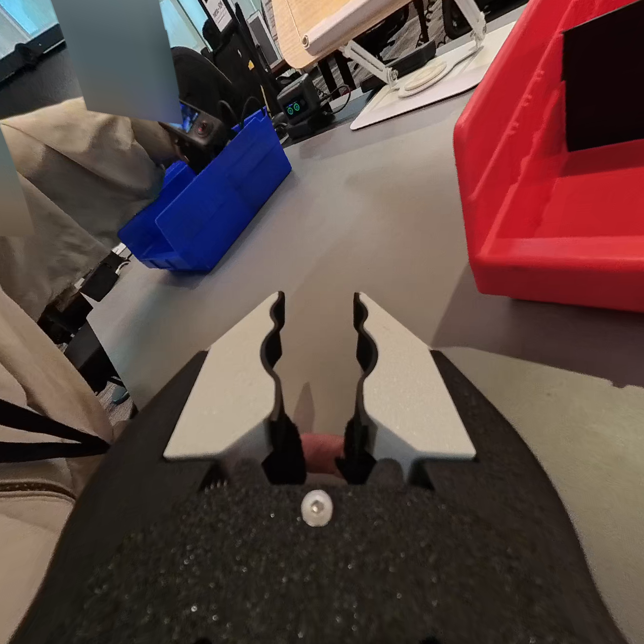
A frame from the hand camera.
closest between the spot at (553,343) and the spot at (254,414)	The spot at (254,414).
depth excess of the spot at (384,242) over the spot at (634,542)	0.161 m.
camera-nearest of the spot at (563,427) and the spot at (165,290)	The spot at (563,427).
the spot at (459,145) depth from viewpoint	0.100 m.
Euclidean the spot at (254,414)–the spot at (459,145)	0.117 m.
